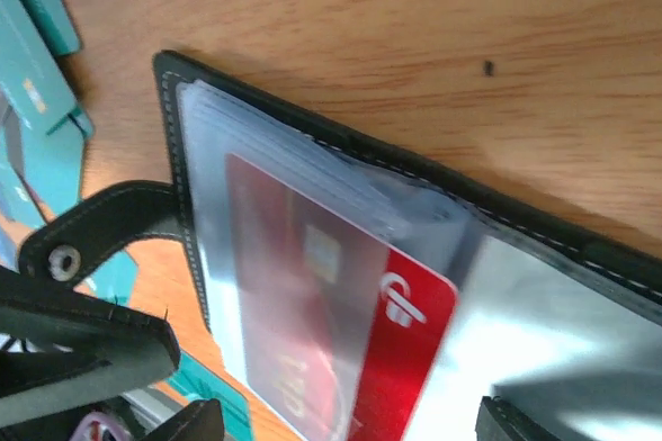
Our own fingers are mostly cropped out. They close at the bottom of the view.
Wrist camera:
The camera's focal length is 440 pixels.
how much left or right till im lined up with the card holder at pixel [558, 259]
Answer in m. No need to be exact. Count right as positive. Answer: 0.03
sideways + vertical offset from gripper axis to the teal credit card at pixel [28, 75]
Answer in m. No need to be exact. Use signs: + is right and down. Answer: [-0.11, -0.07]
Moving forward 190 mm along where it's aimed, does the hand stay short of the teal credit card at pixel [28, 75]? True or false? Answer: false
